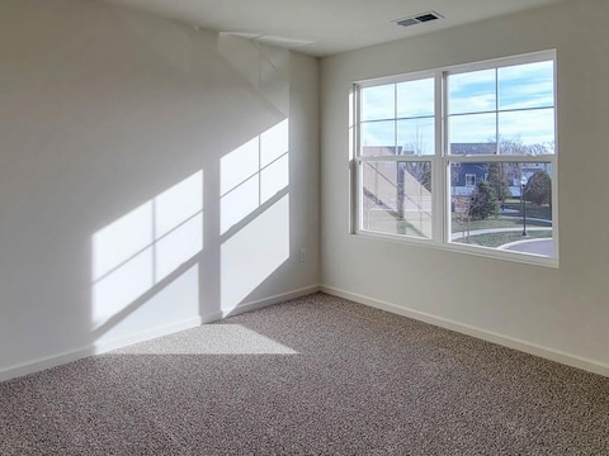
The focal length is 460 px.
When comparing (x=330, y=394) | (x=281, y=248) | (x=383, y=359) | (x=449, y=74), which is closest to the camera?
(x=330, y=394)

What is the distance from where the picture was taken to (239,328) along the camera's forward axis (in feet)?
12.0

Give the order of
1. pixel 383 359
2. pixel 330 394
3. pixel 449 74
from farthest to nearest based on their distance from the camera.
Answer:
pixel 449 74 > pixel 383 359 > pixel 330 394

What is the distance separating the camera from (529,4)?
9.93ft

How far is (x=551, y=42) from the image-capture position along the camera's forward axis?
3.03 m

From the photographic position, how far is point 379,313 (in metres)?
4.07

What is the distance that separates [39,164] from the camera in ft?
9.18

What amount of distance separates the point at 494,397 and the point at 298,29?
2.93 m

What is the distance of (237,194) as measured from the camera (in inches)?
156

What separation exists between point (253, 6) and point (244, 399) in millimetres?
2511

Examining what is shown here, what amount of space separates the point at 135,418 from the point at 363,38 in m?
3.28

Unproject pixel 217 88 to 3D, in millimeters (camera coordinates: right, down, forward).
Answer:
(-703, -1133, 3719)

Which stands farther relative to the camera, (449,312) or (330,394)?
(449,312)

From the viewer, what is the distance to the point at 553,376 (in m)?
2.83

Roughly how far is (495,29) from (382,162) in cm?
142

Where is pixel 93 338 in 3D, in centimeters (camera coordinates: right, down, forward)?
(-144, 76, 313)

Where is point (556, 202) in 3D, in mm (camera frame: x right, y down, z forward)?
(1677, -173, 3096)

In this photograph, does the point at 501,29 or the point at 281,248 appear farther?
the point at 281,248

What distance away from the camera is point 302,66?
4.41 meters

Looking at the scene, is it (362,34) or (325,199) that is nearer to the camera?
(362,34)

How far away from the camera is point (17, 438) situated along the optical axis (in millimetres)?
2116

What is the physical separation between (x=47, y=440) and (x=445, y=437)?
1.85 m

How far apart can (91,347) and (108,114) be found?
1.59 metres
